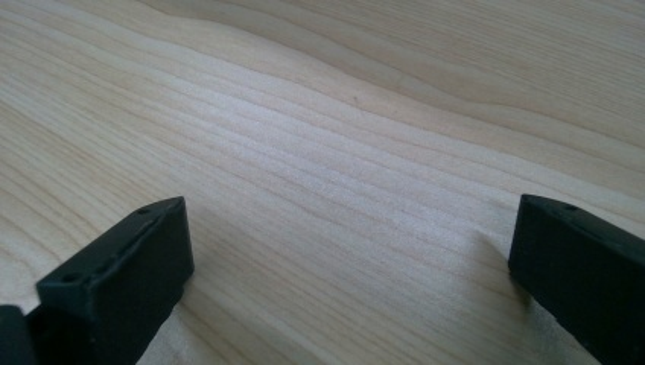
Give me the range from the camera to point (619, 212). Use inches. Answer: Approximately 4.2 in.
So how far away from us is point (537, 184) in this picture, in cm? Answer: Approximately 11.0 cm.
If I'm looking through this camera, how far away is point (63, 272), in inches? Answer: Approximately 2.1 in.
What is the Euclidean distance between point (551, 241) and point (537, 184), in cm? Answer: Approximately 4.6 cm.
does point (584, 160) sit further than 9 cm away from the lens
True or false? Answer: True.
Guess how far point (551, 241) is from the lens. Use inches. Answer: Approximately 2.8 in.
